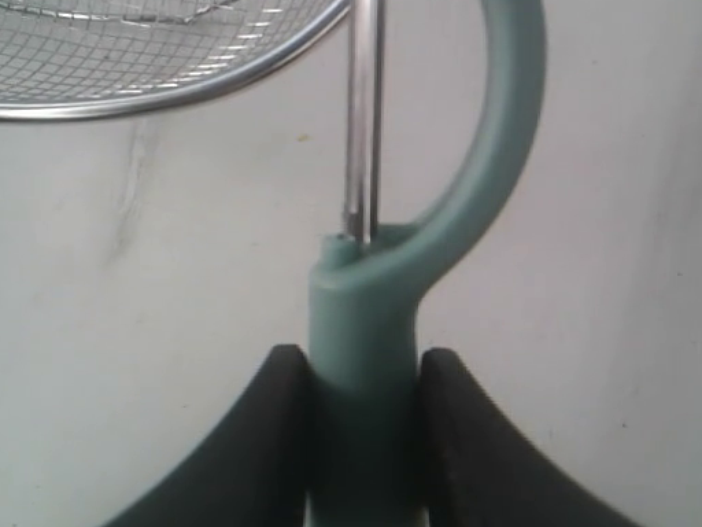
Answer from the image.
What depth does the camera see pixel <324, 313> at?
10.9 centimeters

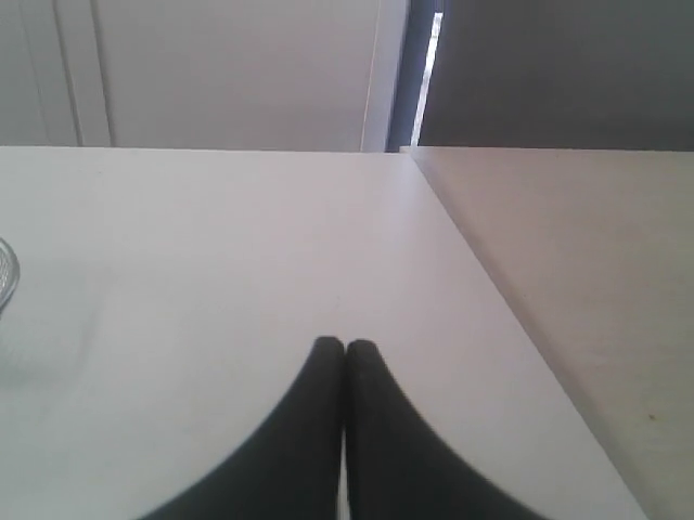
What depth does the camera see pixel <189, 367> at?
41.3 centimeters

